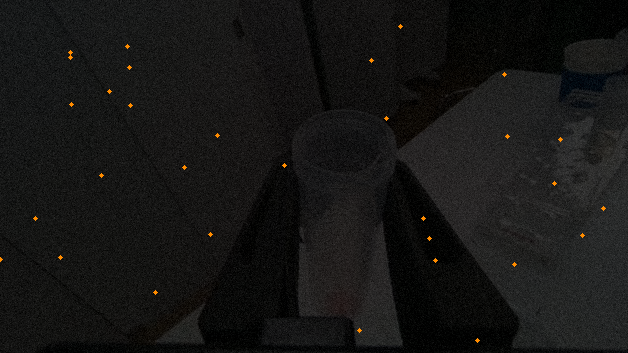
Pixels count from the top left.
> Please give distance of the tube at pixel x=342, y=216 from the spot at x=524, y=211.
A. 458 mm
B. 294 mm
B
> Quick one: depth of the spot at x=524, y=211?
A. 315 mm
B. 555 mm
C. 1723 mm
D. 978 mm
A
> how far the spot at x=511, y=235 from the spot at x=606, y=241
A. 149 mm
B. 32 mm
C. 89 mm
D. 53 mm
C
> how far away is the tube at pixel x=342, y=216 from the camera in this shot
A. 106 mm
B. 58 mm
A
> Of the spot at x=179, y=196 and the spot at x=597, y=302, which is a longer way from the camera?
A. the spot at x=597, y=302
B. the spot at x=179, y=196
B
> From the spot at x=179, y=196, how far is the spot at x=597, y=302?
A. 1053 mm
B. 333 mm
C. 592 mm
A
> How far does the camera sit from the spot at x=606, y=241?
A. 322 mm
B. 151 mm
A
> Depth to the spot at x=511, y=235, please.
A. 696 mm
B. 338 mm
B
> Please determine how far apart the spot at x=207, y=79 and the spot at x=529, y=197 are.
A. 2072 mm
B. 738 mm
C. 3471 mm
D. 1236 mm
B
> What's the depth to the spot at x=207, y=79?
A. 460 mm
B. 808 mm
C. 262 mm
B
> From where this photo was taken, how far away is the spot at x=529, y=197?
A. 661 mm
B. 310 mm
B
